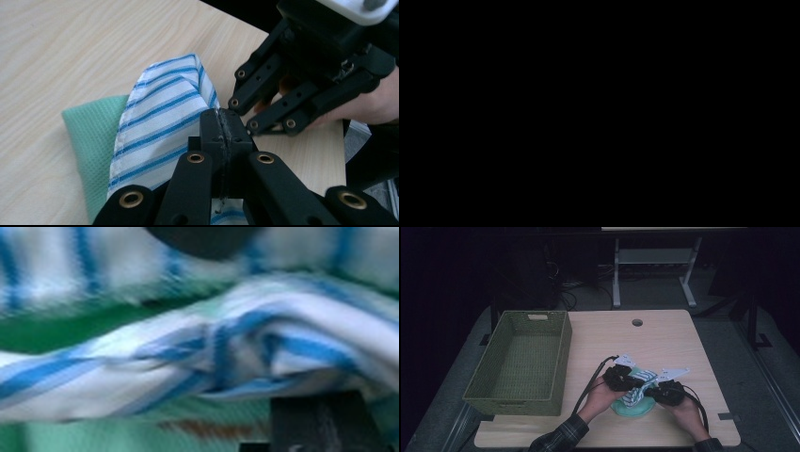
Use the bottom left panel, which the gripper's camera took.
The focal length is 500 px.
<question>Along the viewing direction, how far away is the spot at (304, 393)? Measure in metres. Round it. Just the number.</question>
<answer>0.09</answer>
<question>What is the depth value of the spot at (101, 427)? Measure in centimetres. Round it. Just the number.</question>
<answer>16</answer>
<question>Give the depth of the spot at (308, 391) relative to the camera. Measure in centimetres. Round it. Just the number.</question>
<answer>9</answer>
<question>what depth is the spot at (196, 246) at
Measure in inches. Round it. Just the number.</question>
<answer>3</answer>
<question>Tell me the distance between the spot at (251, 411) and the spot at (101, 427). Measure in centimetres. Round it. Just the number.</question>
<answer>5</answer>
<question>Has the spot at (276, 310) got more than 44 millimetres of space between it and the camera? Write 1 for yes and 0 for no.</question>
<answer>1</answer>
